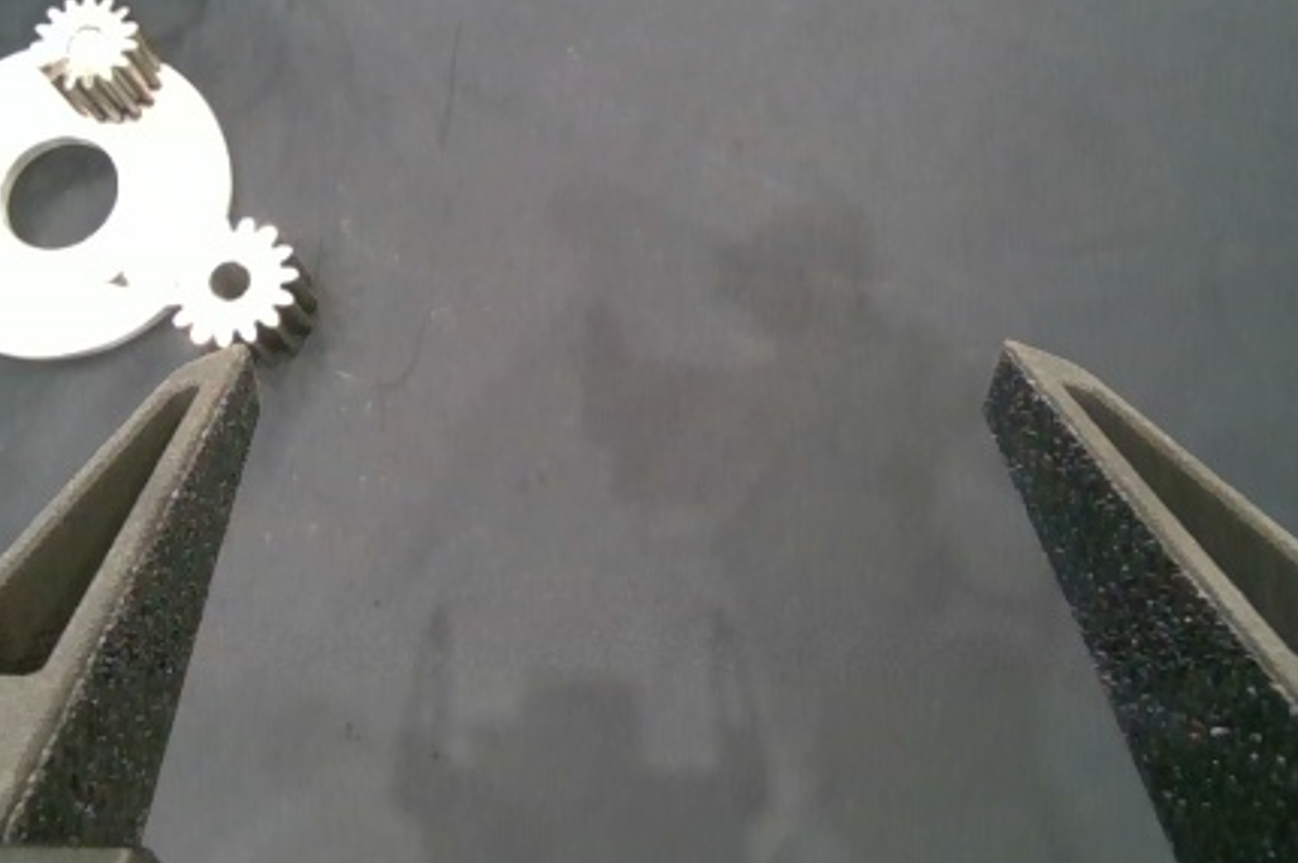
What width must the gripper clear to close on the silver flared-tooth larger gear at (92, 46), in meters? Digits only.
0.039
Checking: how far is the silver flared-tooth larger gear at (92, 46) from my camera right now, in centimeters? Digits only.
38.6
